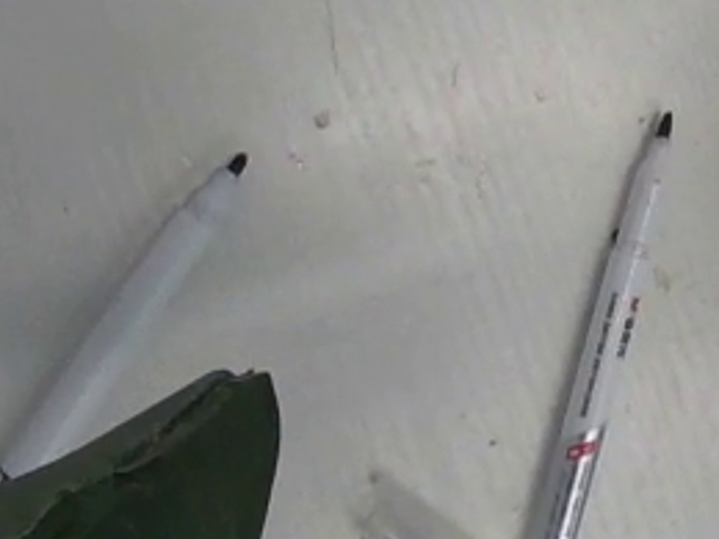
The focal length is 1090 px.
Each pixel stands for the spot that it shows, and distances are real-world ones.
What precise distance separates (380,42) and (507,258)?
0.06 m

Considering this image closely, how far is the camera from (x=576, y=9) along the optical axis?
25.0cm

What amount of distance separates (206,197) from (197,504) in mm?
125

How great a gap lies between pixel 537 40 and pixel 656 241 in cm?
5.7

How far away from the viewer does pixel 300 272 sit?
250 millimetres

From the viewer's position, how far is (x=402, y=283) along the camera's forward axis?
253mm

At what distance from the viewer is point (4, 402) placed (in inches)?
9.65

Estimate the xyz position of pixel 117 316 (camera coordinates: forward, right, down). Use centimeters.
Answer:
(24.1, -5.0, 1.0)

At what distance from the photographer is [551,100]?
0.826 ft

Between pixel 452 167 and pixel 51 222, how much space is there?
0.286 feet

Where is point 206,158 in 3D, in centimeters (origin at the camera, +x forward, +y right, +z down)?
(24.4, -3.2, -2.4)

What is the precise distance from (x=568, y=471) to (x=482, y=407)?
26mm

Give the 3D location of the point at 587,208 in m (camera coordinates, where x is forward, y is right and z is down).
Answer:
(0.256, 0.055, -0.015)

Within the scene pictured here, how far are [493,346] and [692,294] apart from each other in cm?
5.3

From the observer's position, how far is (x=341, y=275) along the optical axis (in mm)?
251

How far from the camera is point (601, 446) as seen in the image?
0.26m

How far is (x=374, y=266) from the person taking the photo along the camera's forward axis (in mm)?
252

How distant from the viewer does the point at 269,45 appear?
242 mm
